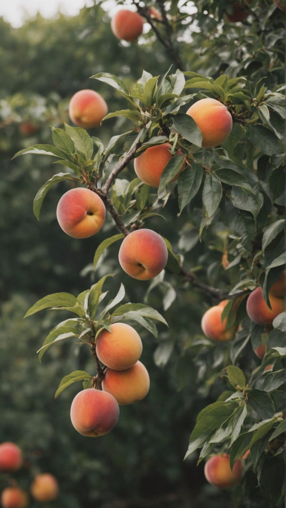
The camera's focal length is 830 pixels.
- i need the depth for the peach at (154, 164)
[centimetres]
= 116.8
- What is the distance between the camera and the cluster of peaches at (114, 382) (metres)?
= 1.168
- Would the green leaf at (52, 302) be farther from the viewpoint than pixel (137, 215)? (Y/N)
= N
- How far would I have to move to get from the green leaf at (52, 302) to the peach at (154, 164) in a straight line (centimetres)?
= 24.1
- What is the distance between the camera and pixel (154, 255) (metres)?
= 1.189
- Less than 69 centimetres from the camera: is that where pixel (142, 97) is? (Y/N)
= N
